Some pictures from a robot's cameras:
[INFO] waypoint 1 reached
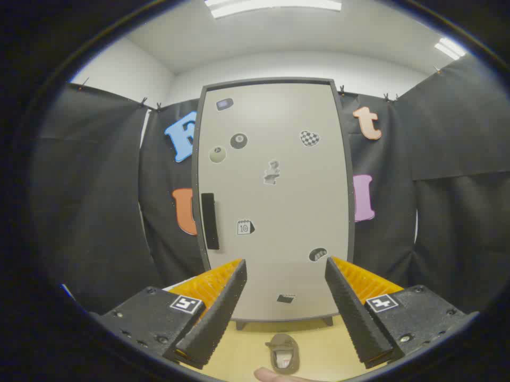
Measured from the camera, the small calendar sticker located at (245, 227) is 39cm away.
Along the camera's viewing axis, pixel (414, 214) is 74cm out.
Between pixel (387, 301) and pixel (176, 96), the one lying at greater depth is pixel (176, 96).
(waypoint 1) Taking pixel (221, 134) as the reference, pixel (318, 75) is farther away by 73cm.
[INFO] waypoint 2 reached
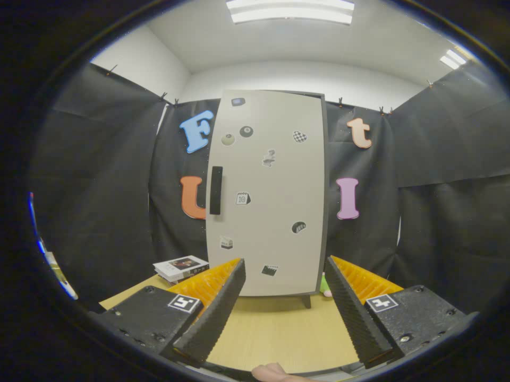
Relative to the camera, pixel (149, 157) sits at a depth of 107cm.
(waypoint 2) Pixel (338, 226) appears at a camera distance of 100cm.
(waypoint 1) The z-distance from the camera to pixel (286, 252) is 38cm.
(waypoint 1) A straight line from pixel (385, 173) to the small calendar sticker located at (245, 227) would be 103cm long.
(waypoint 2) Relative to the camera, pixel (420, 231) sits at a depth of 70cm.
